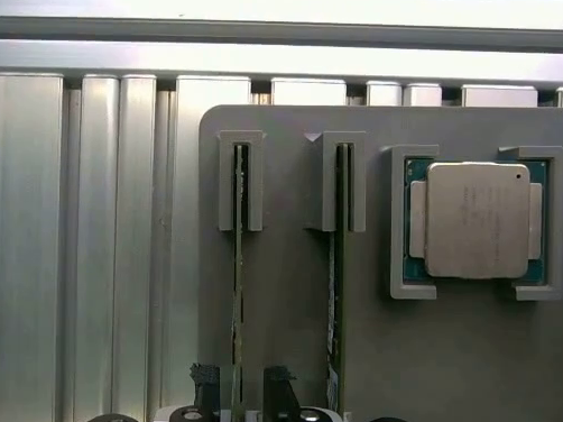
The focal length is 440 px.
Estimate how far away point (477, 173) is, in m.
0.16
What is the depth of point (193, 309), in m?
0.18
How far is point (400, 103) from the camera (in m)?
0.18
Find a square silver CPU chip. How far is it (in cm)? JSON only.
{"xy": [479, 207], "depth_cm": 16.2}
